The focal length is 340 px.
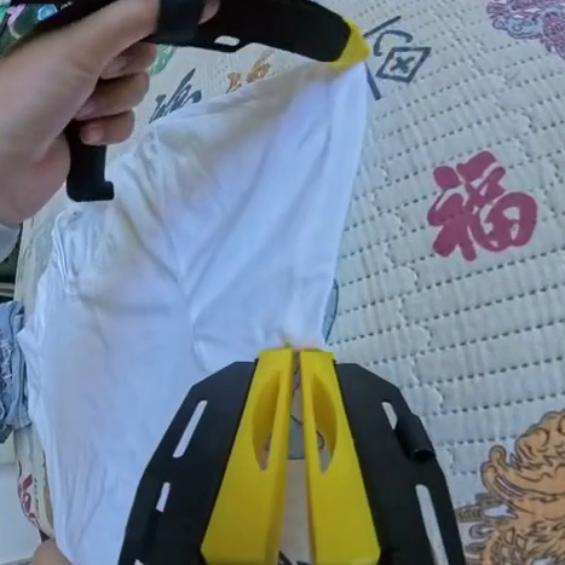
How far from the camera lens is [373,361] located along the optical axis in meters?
0.134

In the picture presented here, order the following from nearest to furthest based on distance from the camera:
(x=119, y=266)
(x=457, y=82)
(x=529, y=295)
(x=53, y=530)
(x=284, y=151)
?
(x=529, y=295) < (x=457, y=82) < (x=284, y=151) < (x=119, y=266) < (x=53, y=530)

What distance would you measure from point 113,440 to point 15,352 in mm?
444

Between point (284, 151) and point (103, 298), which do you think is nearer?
point (284, 151)

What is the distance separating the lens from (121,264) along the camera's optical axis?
284 millimetres

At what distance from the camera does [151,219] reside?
260mm

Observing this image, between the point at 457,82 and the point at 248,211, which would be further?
the point at 248,211

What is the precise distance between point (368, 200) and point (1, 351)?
2.241 feet

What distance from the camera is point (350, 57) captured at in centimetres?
16.6

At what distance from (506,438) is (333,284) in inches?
3.78

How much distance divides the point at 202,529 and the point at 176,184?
23.6 cm

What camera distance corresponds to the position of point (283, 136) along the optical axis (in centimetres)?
18.8

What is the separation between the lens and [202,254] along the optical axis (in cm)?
21.2

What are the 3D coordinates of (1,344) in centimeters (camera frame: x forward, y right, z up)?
(51.1, -53.3, -8.4)

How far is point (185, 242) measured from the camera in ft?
0.740

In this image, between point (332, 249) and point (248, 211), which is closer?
point (332, 249)

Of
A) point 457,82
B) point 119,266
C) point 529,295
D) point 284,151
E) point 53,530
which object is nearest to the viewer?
point 529,295

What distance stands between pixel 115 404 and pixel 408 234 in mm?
266

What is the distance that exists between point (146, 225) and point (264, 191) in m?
0.122

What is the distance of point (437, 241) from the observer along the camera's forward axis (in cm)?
12.7

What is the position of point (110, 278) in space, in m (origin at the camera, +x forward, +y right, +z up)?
(0.297, -0.159, 0.009)

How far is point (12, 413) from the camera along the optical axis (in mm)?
477

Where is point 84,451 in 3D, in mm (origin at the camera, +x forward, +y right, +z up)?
(306, -225, -175)
